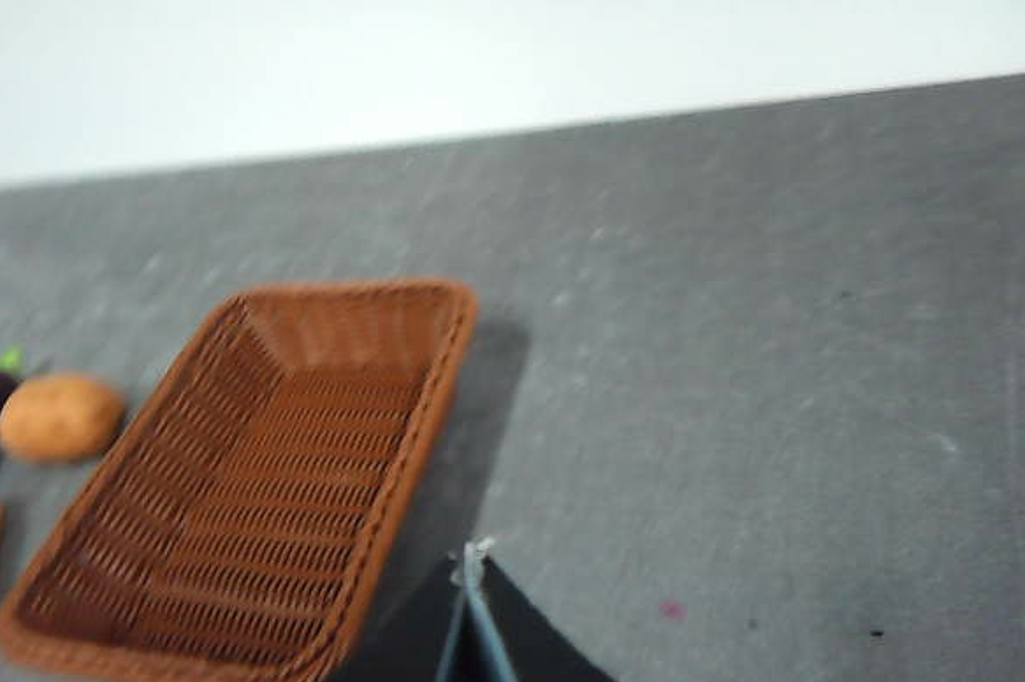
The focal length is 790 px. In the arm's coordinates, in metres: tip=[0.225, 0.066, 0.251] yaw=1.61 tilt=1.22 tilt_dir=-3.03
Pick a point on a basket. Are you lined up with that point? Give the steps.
Basket: pixel (252, 493)
Going straight down, the gripper lands: below the image
Error right in the image ~ -0.184 m
Error up in the image ~ 0.252 m
Image right, in the arm's axes = (cos(yaw), sin(yaw)) = (cos(1.61), sin(1.61)) = (-0.039, 0.999)
Image up, in the arm's axes = (-sin(yaw), cos(yaw)) = (-0.999, -0.039)
Move = error right * image right + error up * image up = -0.184 * (-0.039, 0.999) + 0.252 * (-0.999, -0.039) = (-0.245, -0.194) m
New position = tip + move = (0.225, 0.066) + (-0.245, -0.194) = (-0.020, -0.128) m
Length of the move = sqrt((-0.245)**2 + (-0.194)**2) = 0.313 m
Lined up (within 0.02 m)? 0.313 >= 0.02, so no
